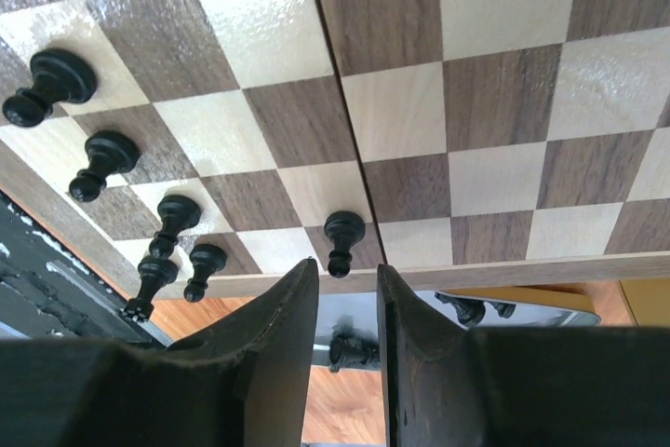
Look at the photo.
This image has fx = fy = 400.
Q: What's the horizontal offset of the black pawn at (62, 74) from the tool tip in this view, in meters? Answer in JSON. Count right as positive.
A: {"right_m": -0.077}
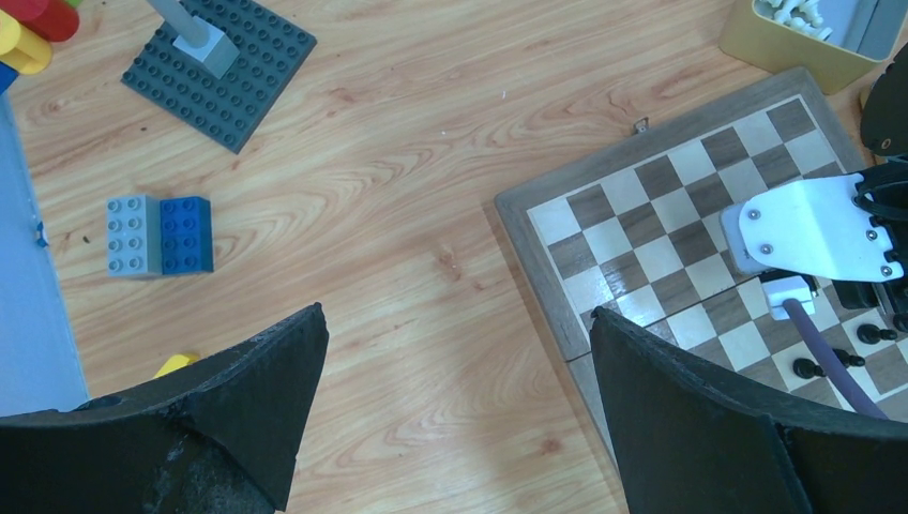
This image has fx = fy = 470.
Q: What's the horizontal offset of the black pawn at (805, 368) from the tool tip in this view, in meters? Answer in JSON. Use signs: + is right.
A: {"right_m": 0.260}
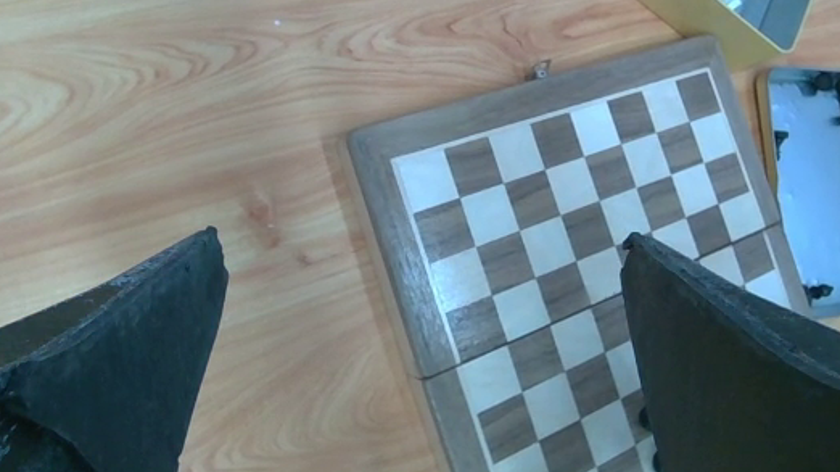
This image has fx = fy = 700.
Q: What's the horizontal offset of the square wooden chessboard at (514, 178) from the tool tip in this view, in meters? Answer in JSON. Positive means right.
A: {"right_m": 0.052}
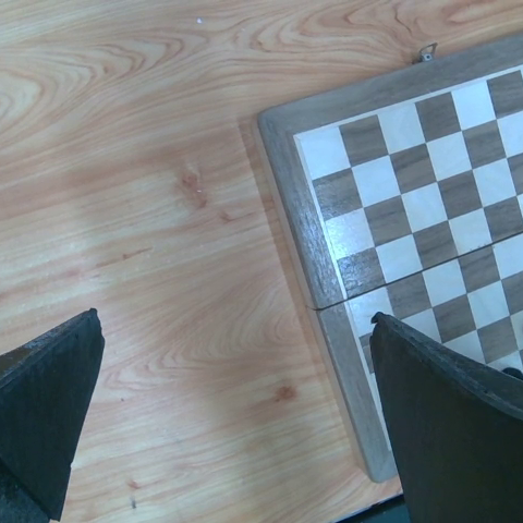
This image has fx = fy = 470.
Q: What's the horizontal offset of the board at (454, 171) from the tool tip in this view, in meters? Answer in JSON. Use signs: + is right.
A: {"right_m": 0.159}
